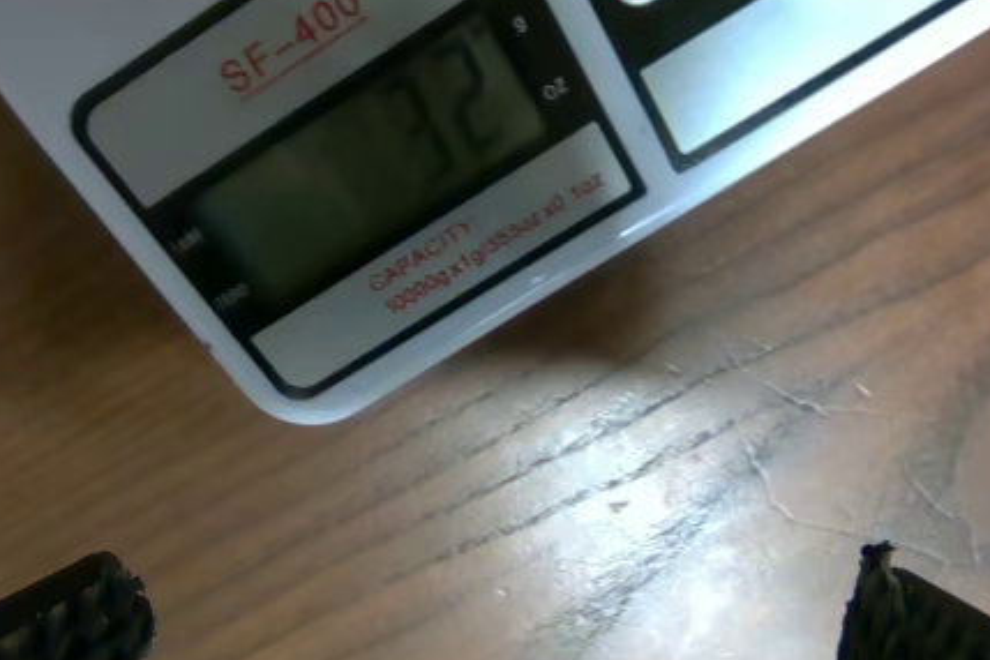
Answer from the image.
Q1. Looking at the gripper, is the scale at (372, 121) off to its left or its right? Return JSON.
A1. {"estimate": "left"}

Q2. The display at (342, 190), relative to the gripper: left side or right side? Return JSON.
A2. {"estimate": "left"}

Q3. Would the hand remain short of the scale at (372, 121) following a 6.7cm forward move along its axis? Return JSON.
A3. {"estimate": false}

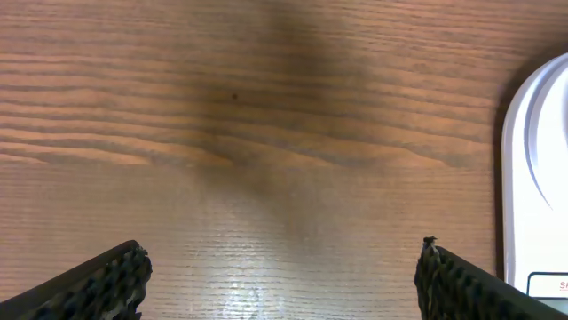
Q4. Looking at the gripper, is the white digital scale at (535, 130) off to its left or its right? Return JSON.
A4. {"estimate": "right"}

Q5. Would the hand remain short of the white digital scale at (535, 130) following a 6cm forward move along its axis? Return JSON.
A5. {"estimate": true}

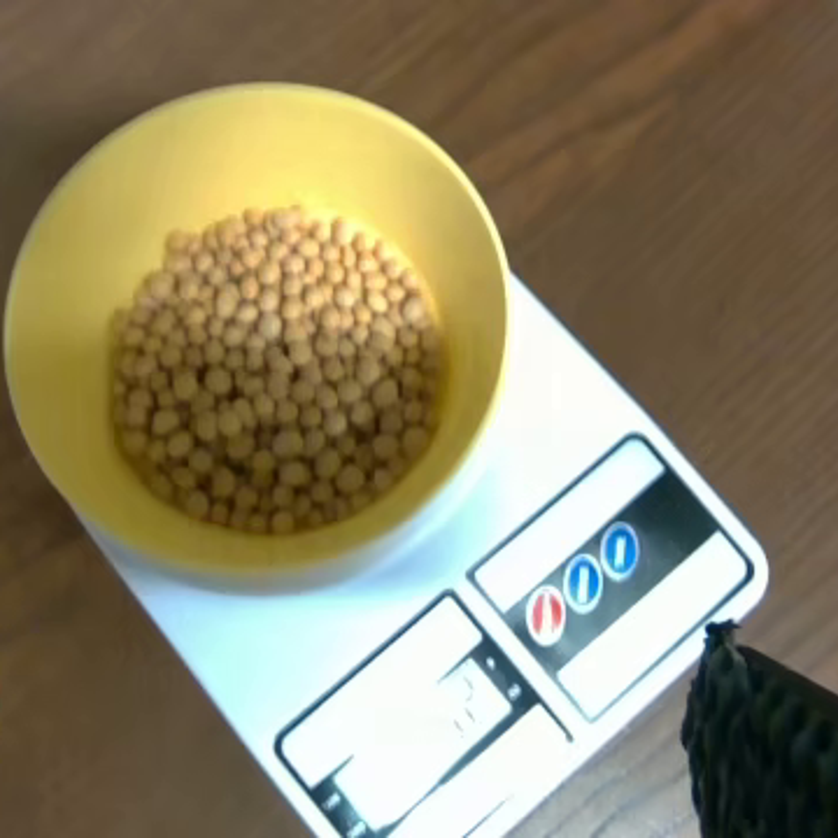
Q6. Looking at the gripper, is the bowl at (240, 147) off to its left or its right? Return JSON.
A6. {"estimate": "left"}

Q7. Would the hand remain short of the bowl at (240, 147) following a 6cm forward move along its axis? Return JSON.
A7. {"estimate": true}

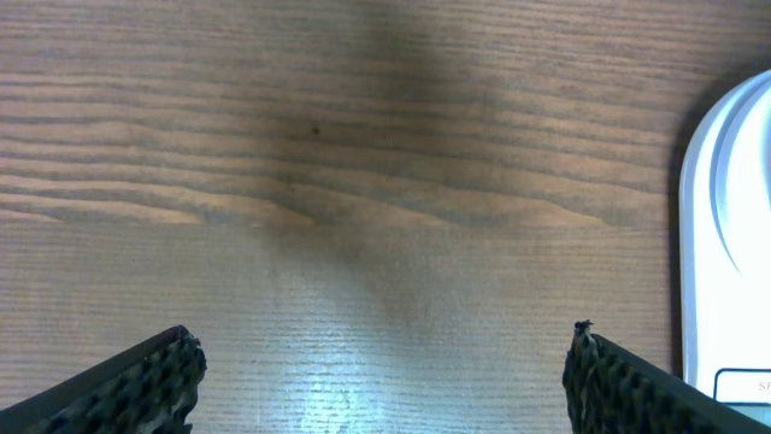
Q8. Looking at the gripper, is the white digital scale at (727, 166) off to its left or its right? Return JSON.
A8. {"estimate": "right"}

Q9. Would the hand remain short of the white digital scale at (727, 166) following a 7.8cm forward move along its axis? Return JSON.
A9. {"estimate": true}

